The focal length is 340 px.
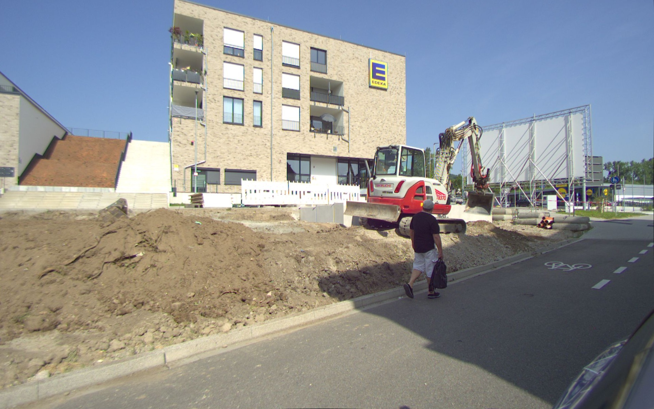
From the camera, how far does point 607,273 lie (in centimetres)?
729

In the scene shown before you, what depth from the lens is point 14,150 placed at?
79.5ft

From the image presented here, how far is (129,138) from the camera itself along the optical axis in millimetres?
37287

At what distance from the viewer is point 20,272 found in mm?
4548

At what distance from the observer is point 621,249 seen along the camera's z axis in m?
10.7

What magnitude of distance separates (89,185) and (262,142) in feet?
47.0

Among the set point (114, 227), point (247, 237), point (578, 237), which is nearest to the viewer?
point (114, 227)

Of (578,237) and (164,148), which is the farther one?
(164,148)

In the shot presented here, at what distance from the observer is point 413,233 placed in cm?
612

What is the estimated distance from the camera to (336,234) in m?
8.19

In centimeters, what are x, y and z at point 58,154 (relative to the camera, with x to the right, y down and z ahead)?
(-2394, -403, 3061)

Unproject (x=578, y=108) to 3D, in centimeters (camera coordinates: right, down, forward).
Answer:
(1243, -432, 1646)

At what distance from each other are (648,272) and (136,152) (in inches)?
1470

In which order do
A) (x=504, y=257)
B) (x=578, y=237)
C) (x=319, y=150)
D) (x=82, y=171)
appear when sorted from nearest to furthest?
(x=504, y=257), (x=578, y=237), (x=82, y=171), (x=319, y=150)

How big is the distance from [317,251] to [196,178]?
2535cm

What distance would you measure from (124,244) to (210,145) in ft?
86.5

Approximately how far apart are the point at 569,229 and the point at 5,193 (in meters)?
31.0

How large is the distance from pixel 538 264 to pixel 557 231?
8729 millimetres

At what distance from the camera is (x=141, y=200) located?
23.1m

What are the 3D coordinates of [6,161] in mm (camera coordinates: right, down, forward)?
(-22441, -2683, 24017)

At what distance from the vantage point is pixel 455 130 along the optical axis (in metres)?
11.3

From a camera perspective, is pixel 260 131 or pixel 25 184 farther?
pixel 260 131
